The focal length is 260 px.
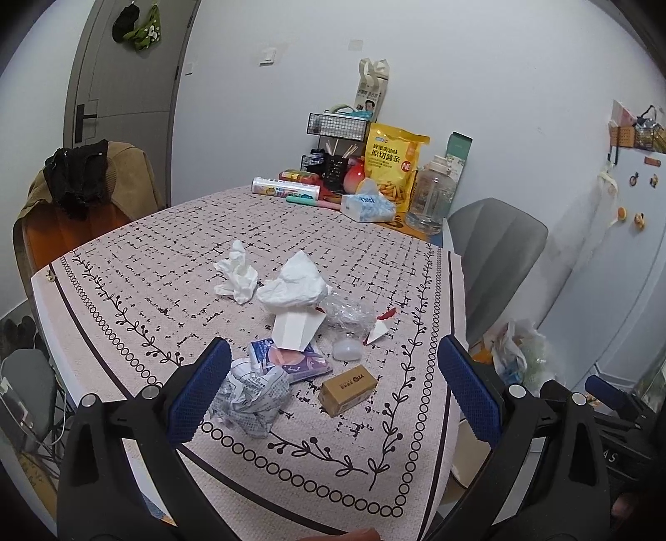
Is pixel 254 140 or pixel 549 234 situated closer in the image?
pixel 549 234

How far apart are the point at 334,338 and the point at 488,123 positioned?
1.066 metres

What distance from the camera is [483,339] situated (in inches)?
41.03

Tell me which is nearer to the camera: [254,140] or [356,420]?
[356,420]

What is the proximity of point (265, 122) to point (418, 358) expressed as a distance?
1.334 metres

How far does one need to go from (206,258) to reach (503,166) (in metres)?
1.115

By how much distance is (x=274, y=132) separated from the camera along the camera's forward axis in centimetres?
118.6

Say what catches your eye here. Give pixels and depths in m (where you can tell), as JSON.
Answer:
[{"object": "small brown box", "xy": [348, 389], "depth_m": 0.203}, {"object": "patterned tablecloth", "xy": [125, 291], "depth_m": 0.270}, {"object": "crumpled printed paper ball", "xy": [250, 395], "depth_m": 0.163}, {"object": "white cap", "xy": [348, 350], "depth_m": 0.254}, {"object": "wire rack", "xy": [337, 125]}, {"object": "purple wrapper", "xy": [291, 360], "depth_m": 0.229}]

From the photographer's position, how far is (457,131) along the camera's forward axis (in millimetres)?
871

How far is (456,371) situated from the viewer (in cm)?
9.0

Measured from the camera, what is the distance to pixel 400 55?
806mm

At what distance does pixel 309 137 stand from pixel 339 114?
251mm

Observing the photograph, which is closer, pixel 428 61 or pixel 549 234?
pixel 428 61

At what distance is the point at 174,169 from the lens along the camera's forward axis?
1.559m

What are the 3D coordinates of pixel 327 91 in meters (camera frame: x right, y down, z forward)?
(-0.024, -0.825, 1.004)

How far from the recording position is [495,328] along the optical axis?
1132 mm

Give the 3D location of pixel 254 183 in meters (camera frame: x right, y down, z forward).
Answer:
(-0.226, -0.243, 0.694)

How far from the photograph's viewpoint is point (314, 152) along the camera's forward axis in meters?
1.084
